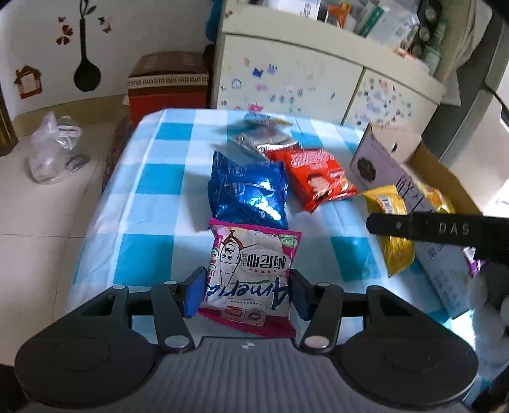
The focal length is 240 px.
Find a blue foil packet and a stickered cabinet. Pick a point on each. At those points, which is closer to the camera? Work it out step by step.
Blue foil packet: at (248, 190), depth: about 21.9 cm
Stickered cabinet: at (286, 79), depth: about 36.4 cm
Depths: 21.9 < 36.4
Answer: blue foil packet
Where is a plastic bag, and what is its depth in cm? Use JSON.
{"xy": [53, 149], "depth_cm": 49.8}
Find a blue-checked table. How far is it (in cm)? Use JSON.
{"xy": [152, 177], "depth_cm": 26.9}
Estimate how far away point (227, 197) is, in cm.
22.0
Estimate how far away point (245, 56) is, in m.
0.33
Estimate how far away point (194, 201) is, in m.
0.26
